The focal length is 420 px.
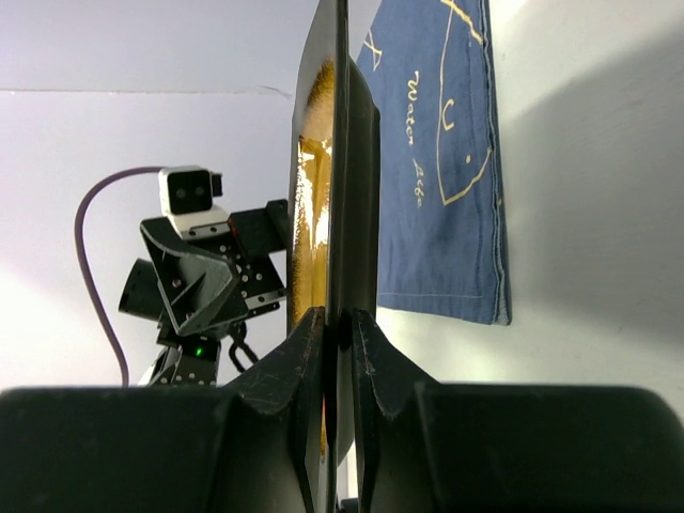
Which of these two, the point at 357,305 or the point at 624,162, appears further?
the point at 624,162

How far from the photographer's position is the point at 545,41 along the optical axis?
0.262 m

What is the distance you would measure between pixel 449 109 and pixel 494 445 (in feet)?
1.294

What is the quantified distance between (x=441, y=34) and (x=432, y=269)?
0.751ft

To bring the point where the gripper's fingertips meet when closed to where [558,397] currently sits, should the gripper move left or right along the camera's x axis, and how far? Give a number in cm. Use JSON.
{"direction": "right", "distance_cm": 1.7}

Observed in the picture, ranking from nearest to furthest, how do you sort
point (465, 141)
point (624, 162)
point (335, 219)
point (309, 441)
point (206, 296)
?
point (309, 441), point (335, 219), point (624, 162), point (206, 296), point (465, 141)

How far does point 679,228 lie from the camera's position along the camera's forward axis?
17.8 centimetres

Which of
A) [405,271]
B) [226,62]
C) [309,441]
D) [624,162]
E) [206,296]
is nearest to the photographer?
[309,441]

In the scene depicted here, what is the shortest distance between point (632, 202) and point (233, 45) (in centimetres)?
72.2

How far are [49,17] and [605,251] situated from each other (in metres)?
0.820

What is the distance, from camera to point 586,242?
9.04 inches

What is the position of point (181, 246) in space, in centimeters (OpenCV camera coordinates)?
(-11.8, -0.6, 31.5)

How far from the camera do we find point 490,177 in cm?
32.3

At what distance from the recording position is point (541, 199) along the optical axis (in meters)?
0.268

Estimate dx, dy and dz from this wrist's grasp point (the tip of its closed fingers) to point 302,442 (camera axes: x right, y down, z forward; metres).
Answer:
(-0.007, 0.014, -0.071)

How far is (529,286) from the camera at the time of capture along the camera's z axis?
28.1 centimetres

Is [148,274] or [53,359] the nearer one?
[148,274]

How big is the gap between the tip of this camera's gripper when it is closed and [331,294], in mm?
19

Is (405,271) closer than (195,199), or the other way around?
(195,199)

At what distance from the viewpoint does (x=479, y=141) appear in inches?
13.22

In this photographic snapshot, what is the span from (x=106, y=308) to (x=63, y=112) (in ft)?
1.361

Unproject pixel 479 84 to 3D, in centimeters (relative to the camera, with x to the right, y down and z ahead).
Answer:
(11.3, -13.6, 33.4)

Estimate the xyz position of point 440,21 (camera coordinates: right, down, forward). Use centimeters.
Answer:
(10.0, -22.8, 40.8)

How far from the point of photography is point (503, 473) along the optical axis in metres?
0.029

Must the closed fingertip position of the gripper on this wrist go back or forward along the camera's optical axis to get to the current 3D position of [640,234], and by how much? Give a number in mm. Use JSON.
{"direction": "forward", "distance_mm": 47}

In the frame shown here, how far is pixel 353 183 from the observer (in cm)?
14.5

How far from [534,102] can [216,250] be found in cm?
27.5
